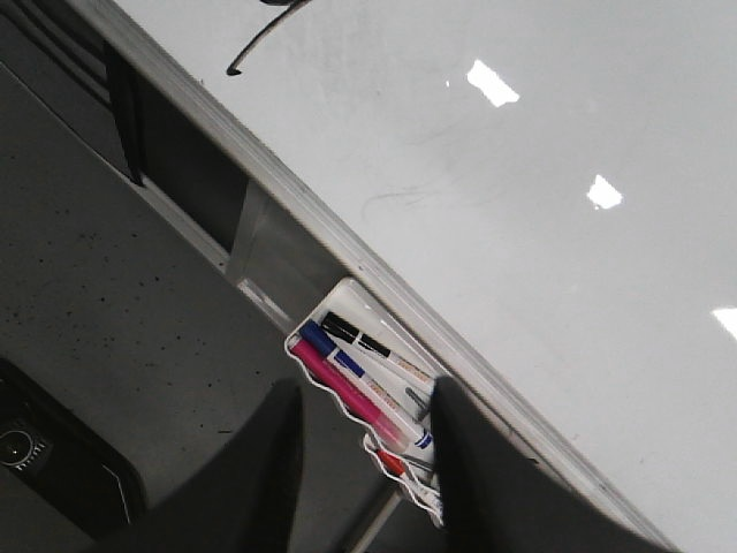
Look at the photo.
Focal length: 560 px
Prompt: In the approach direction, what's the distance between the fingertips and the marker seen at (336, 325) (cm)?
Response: 33.1 centimetres.

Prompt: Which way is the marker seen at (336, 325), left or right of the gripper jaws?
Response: Left.

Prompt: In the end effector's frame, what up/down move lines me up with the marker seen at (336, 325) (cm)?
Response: 14.6 centimetres down.

